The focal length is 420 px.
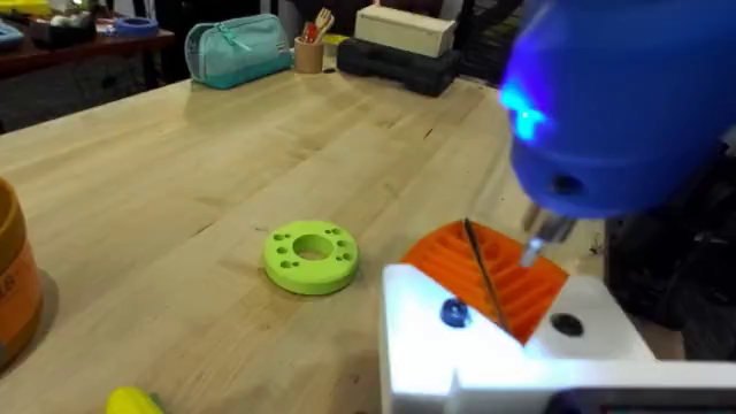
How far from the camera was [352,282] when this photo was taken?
0.390 metres

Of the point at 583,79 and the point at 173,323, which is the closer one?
the point at 583,79

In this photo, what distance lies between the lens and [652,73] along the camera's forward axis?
0.203ft

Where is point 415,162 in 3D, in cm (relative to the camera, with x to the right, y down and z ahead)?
(7.3, -6.9, 59.9)

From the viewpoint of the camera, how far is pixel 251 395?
29.0cm

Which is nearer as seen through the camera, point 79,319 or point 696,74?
point 696,74

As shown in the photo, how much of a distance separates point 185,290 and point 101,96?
7.843 feet

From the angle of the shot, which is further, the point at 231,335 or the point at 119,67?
the point at 119,67

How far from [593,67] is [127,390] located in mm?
296

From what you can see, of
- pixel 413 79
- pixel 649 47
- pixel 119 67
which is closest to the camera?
pixel 649 47

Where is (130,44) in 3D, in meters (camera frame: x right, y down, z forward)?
(-0.640, -0.456, 1.144)

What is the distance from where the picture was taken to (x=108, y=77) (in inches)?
96.21

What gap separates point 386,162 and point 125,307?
36.7 cm

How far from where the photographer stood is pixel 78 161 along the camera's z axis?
485 millimetres

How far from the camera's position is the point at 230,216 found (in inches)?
17.41

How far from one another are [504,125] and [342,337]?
565 millimetres

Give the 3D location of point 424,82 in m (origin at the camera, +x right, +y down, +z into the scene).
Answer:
(0.118, -0.252, 0.818)

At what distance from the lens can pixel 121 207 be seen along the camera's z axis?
430 millimetres

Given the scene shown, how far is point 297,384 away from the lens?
11.84 inches

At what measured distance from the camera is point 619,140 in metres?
0.070

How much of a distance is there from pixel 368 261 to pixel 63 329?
0.253 metres

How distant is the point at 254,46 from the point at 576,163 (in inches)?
30.12

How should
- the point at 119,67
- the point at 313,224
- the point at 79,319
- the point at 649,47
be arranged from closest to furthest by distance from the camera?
the point at 649,47 < the point at 79,319 < the point at 313,224 < the point at 119,67
